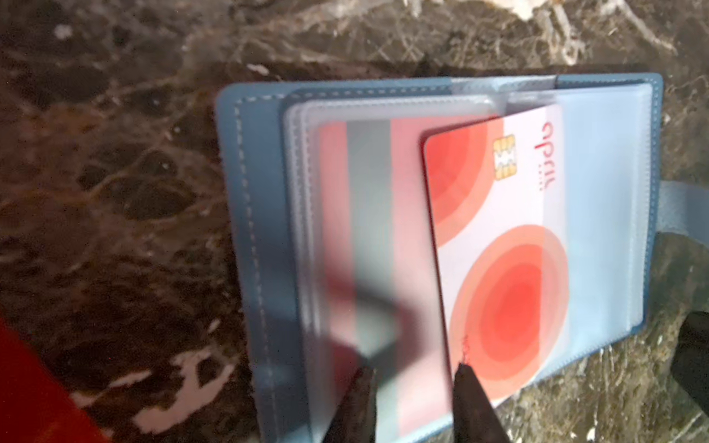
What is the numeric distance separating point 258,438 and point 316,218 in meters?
0.058

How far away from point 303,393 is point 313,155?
0.057 m

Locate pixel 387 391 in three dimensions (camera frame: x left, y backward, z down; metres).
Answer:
(-0.010, -0.107, 0.043)

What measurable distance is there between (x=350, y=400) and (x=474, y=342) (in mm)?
45

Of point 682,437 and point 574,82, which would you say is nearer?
point 574,82

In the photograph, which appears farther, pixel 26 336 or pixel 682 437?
pixel 682 437

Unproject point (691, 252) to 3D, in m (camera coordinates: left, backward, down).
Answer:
(-0.171, -0.165, 0.016)

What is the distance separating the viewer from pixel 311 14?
0.087 metres

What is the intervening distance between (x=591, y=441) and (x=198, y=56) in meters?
0.207

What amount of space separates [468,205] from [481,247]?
1.3cm

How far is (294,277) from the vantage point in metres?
0.093

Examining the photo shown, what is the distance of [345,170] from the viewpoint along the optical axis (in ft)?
0.288

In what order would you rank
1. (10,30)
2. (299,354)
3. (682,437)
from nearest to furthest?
(10,30)
(299,354)
(682,437)

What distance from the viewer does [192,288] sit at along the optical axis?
0.307 feet

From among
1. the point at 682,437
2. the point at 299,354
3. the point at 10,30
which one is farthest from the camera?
the point at 682,437

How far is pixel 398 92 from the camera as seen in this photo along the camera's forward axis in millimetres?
90

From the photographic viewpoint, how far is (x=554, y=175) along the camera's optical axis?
0.112m

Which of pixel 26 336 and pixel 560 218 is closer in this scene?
pixel 26 336

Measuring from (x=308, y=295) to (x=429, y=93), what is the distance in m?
0.056

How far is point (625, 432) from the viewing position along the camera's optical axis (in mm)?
173

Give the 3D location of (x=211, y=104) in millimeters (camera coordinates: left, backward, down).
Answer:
(31, -85, -25)

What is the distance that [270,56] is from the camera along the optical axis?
8.6 centimetres

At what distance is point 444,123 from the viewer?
0.305ft
